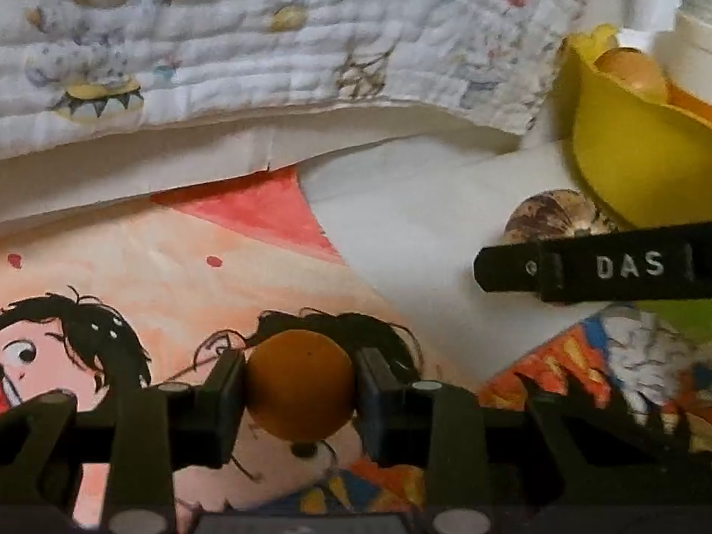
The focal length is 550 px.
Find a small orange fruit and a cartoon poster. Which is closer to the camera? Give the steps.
Small orange fruit: pixel (299, 385), depth: about 14.1 cm
Cartoon poster: pixel (115, 309), depth: about 23.0 cm
Comparison: 14.1 < 23.0
Answer: small orange fruit
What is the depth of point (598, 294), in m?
0.137
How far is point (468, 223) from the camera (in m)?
0.314
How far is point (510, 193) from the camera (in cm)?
34.6
